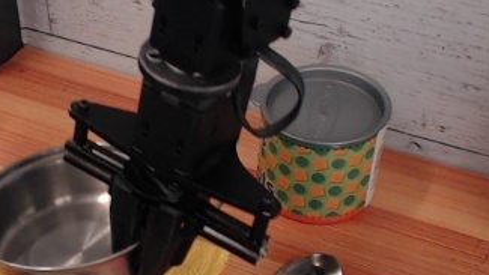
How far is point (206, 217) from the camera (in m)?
0.38
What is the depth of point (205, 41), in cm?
32.8
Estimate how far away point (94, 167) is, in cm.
40.2
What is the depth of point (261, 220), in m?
0.37
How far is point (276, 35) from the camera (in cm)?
34.7
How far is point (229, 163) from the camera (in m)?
0.38
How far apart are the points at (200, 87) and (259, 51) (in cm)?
2.8
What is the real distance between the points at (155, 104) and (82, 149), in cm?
5.7
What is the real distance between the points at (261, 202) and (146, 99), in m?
0.06
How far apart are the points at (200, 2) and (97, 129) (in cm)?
8.4
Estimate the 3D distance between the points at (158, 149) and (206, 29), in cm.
5.9
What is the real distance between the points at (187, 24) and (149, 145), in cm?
5.7
